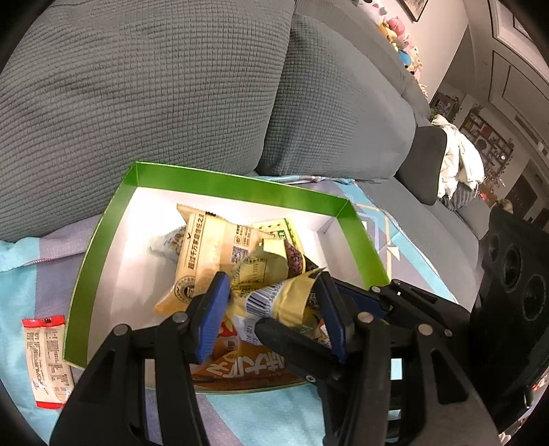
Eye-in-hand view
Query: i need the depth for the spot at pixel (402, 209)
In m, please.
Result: 0.553 metres
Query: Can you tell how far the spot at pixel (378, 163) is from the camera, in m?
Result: 0.539 metres
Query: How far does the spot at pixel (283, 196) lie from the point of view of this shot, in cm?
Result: 25.2 centimetres
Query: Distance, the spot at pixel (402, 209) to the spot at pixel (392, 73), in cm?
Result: 53.8 centimetres
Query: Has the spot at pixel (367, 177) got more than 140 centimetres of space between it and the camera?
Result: no
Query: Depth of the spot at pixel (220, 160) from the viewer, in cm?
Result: 27.8 centimetres
